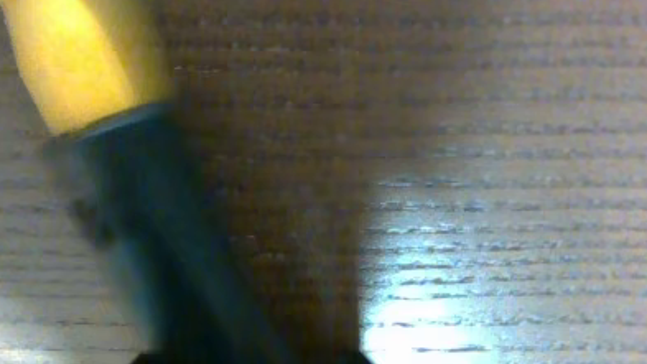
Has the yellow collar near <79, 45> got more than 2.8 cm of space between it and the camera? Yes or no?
yes
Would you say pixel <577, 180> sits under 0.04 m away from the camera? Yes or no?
no
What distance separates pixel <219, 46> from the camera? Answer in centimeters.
7.3
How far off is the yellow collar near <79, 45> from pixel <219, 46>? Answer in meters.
0.018
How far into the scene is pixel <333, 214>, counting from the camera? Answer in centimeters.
8.4
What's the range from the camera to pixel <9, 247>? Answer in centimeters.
8.0
